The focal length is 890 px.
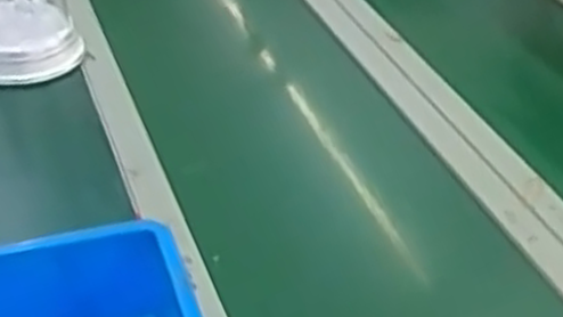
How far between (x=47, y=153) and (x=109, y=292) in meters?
0.305

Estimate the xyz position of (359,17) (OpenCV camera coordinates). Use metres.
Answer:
(0.112, -0.200, 1.298)

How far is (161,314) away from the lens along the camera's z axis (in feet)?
2.357

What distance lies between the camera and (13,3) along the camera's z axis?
1.085 m

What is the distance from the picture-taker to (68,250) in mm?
683

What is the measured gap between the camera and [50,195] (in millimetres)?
922

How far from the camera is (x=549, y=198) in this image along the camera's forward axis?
909 millimetres

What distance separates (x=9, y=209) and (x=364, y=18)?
59.6 centimetres

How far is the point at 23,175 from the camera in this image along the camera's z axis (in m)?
0.953

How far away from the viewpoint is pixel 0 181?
0.951m

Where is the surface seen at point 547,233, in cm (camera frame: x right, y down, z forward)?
(26.1, 7.3, 86.1)

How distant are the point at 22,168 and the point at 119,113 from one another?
120 mm

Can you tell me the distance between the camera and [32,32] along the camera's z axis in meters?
1.055

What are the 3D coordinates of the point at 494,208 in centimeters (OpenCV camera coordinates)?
(21.4, 5.0, 88.9)

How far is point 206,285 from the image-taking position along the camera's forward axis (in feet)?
2.583
